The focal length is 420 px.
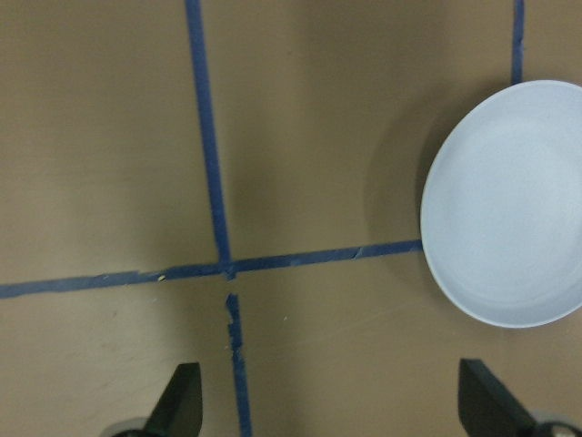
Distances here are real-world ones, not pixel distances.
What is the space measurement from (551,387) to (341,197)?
0.951 feet

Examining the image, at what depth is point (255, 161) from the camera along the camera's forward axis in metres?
0.307

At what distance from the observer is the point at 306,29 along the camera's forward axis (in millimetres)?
296

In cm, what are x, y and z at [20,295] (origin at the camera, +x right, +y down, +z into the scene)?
(-19.0, 5.2, 29.2)

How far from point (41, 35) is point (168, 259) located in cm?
16.6

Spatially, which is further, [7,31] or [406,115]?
[406,115]

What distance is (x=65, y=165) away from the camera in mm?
282

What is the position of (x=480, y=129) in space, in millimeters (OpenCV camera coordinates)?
(147, -71, 331)

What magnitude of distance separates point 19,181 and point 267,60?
0.607 feet

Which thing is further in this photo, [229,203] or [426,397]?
[426,397]

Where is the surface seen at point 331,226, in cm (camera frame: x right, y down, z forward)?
(3.0, 0.5, 32.8)

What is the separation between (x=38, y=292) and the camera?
0.294 metres

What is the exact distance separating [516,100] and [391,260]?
15.5cm

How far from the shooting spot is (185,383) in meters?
0.130

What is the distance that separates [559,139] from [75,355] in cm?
41.5

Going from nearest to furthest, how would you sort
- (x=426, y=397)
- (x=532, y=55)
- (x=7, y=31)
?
(x=7, y=31), (x=532, y=55), (x=426, y=397)

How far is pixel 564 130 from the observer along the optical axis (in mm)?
344

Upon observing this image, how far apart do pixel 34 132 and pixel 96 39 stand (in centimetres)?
7.3

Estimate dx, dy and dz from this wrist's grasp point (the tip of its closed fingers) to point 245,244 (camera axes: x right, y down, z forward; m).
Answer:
(-0.048, -0.039, 0.157)

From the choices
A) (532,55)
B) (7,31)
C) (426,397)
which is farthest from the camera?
(426,397)

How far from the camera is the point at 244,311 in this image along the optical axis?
0.328 meters

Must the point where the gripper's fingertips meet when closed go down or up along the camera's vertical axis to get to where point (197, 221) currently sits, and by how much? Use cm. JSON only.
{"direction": "up", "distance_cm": 5.6}

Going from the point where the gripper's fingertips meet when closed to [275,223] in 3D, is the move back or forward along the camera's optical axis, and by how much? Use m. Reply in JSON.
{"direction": "forward", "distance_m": 0.159}

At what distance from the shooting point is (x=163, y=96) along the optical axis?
28.5 centimetres

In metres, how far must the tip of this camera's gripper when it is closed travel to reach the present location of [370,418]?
0.247

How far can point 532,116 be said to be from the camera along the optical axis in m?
0.334

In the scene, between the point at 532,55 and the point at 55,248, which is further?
the point at 532,55
